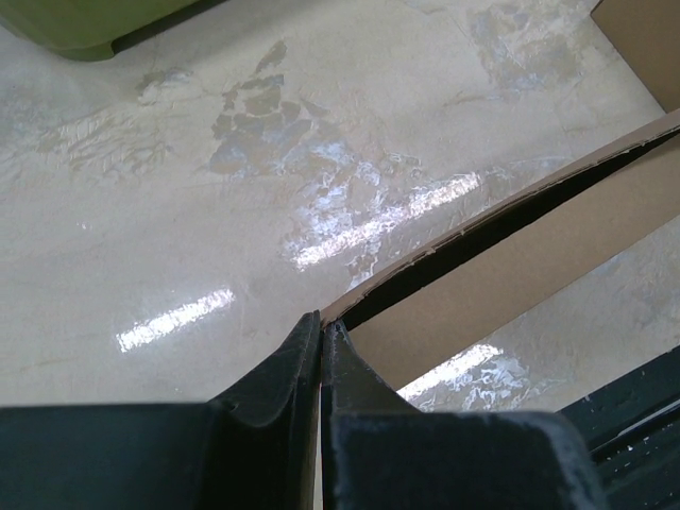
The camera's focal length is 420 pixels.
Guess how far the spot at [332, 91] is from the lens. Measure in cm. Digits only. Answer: 31.5
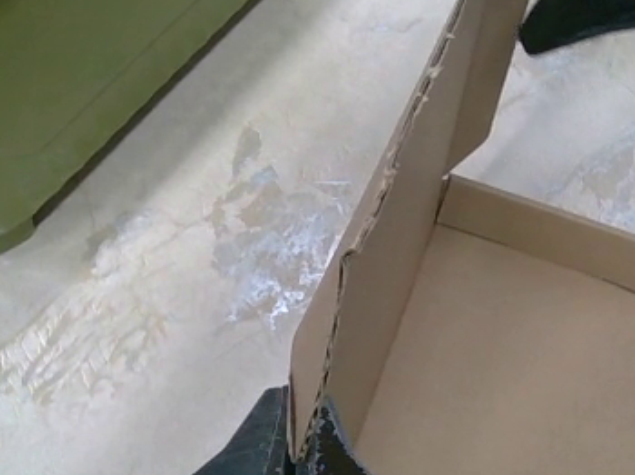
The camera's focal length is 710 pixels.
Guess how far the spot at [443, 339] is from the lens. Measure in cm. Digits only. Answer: 32.8
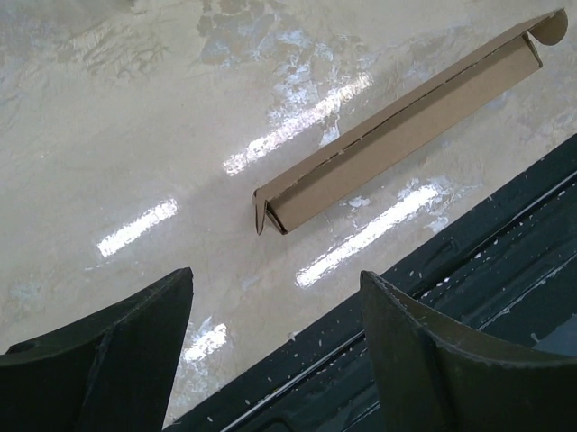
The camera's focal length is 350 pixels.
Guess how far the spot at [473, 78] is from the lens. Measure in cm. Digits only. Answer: 21.5
